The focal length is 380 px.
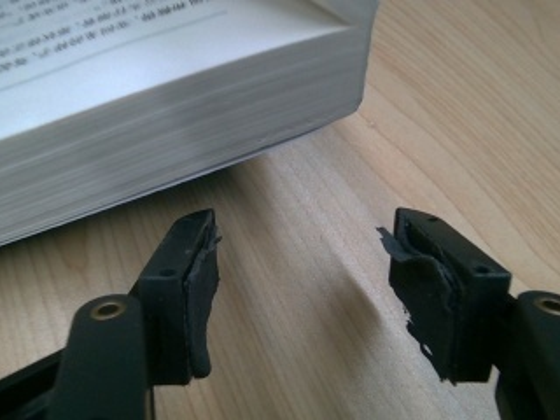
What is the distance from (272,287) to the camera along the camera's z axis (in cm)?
11.4

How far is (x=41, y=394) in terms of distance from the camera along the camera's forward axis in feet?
0.20

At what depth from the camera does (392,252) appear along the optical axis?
0.306ft

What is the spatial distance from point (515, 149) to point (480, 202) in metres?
0.03

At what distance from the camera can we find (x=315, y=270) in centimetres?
11.8

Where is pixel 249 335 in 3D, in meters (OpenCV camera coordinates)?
(-0.009, 0.035, 0.107)

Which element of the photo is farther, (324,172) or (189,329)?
(324,172)

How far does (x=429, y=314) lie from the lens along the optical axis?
0.259 ft

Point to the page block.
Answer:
(119,132)

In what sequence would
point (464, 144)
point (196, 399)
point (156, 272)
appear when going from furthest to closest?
point (464, 144)
point (196, 399)
point (156, 272)

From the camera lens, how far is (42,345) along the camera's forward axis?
9.9cm

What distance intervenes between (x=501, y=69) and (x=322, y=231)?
0.12 metres

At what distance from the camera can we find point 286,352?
0.348ft

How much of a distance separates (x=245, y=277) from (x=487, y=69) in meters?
0.14

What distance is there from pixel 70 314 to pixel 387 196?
0.11m

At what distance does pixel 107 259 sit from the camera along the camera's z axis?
0.11m

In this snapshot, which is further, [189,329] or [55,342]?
[55,342]

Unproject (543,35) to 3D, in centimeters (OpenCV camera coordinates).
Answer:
(12.9, -8.5, 18.7)
